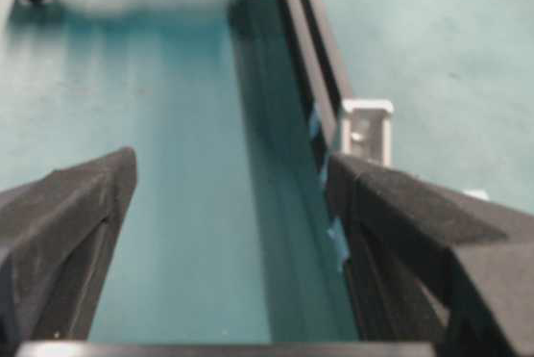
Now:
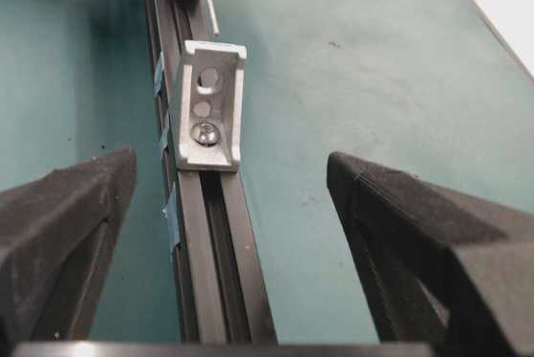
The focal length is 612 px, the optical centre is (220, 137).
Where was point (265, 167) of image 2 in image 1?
hidden
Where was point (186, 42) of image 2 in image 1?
[345, 102]
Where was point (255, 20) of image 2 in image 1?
[382, 60]
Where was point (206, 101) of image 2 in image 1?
[359, 145]
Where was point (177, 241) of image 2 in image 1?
[347, 255]
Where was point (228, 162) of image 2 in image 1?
hidden
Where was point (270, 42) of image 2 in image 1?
[397, 79]
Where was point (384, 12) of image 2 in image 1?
[498, 39]
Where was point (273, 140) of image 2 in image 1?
[408, 166]
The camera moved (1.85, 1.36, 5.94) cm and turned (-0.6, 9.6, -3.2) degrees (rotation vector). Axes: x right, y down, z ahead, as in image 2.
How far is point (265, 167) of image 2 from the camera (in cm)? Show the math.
Match in image 1: hidden, so can't triangulate
Depth ≈ 24.0 cm
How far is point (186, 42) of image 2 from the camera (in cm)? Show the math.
Match in image 1: (345, 102)
Lens distortion: small
With the camera's turn undone = (345, 102) rotated by (0.6, -9.6, 3.2) degrees = (243, 100)
Shift in y = 100 - 42 = 58 px
Pixels from centre = 100 - 137 = -37 px
Depth = (focal length × move down - pixels from centre × move ahead) / shift = (612 × 1.36 - (-37) × 5.94) / 58 = (832.32 - (-219.78)) / 58 = 1052.1 / 58 = 18.1 cm
